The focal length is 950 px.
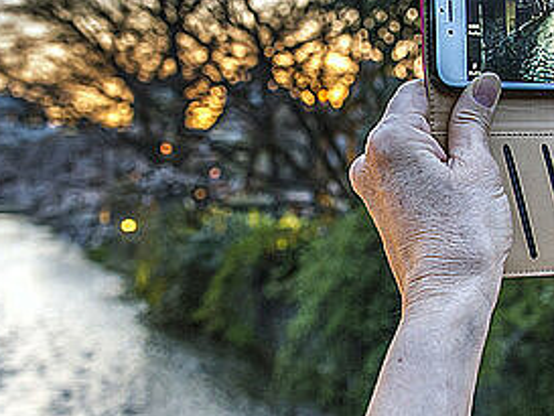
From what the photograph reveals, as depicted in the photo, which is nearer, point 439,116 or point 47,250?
point 439,116

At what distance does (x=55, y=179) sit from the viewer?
2040cm

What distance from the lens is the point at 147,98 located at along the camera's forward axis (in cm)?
835

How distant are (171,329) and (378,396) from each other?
8.07m

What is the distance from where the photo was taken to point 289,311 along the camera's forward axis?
6.14 meters

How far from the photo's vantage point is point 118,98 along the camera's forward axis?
906 cm

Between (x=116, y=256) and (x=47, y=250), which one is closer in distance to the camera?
(x=116, y=256)

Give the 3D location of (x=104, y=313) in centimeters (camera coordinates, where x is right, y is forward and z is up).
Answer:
(-174, 992, -106)

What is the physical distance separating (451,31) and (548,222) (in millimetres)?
155

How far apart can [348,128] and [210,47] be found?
7.34ft

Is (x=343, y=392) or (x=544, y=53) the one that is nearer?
(x=544, y=53)

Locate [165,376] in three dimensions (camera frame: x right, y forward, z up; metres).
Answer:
(-0.76, 6.70, -1.15)

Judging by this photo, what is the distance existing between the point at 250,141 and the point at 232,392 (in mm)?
1646

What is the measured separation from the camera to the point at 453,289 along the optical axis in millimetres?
573

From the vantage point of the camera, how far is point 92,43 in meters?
8.72

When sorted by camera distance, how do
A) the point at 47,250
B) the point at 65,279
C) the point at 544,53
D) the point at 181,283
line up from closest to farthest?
the point at 544,53, the point at 181,283, the point at 65,279, the point at 47,250

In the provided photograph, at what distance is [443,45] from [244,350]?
643cm

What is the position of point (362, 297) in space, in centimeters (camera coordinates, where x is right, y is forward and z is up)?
(34, 382, -35)

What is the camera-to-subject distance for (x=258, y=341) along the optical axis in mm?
6762

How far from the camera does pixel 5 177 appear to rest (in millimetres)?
30400

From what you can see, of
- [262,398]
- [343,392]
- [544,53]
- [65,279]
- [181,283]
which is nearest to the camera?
[544,53]

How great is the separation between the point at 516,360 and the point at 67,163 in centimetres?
1699

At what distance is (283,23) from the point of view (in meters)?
5.23
